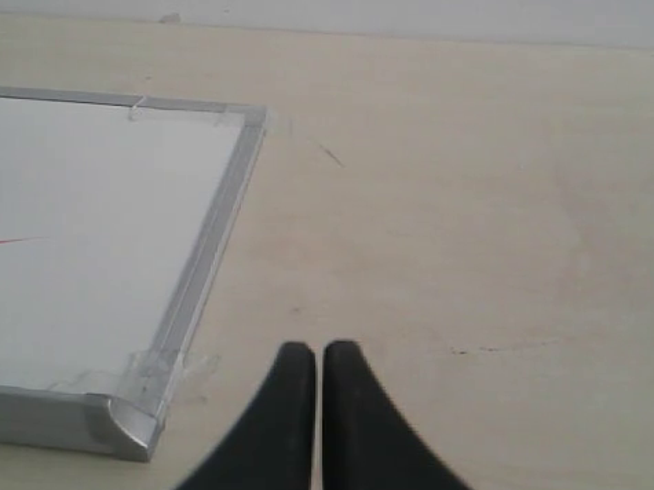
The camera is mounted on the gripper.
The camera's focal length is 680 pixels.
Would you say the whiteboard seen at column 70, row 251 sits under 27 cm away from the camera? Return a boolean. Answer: False
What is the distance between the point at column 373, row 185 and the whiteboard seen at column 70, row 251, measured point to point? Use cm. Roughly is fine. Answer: 19 cm
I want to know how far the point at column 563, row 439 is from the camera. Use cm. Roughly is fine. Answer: 31 cm
